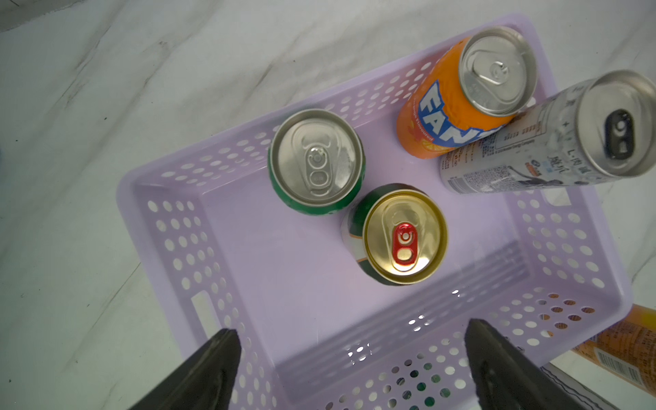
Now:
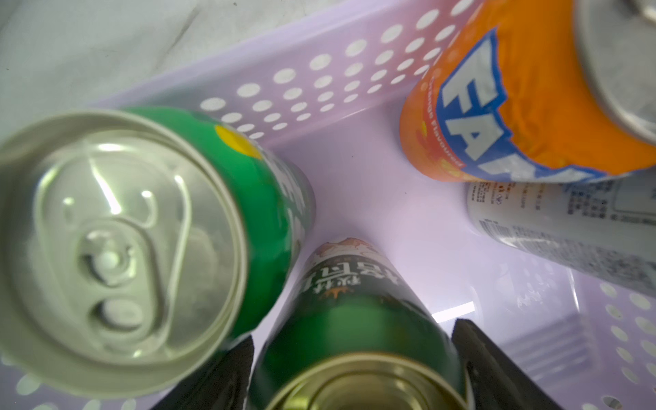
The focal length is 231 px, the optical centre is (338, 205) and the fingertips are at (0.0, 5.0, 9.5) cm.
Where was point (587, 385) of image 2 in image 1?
[526, 285]
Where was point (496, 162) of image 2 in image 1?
[446, 132]
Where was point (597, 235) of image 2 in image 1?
[493, 162]
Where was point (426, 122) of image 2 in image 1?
[413, 120]
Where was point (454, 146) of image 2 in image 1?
[427, 129]
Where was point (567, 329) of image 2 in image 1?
[511, 251]
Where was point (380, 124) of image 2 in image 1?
[385, 128]
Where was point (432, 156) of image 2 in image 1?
[417, 139]
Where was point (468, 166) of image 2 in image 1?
[435, 139]
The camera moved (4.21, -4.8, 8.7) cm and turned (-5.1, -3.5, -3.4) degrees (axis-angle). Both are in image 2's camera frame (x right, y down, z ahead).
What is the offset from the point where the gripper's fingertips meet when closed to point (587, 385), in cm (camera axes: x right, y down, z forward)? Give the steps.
Match in image 1: (526, 285)
Lens distortion: small
Corrected for the turn = (526, 285) rotated by (5.1, 3.5, 3.4) degrees = (540, 278)
Parallax in y = 278 − 385 = -107 px
Pixels from centre = 278 − 205 = 73 px
Depth = (focal length × move down − pixels from centre × move ahead) ÷ parallax = (231 × (-4.8) − 73 × 8.7) ÷ (-107) = (-1108.8 − 635.1) ÷ (-107) = -1743.9 ÷ (-107) = 16.3 cm
Right of the camera ≈ 17.7 cm
Down from the camera ≈ 12.1 cm
Offset = (right, down, depth) − fingertips = (17.7, 12.1, 16.3) − (0.0, 5.0, 9.5) = (17.7, 7.1, 6.8) cm
Between the fingers? no
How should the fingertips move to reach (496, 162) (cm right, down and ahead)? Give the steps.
Match in image 1: (446, 132)
Lens distortion: small, but non-square pixels can throw off triangulation
Depth by eye ≈ 7.6 cm
Right of the camera = (x − centre x) × depth ÷ focal length = (496 − 338) × 7.6 ÷ 231 = 5.2 cm
Down from the camera = (y − centre y) × depth ÷ focal length = (162 − 205) × 7.6 ÷ 231 = -1.4 cm
Offset = (right, down, depth) − fingertips = (5.2, -1.4, 7.6) − (0.0, 5.0, 9.5) = (5.2, -6.4, -1.9) cm
Between the fingers? no
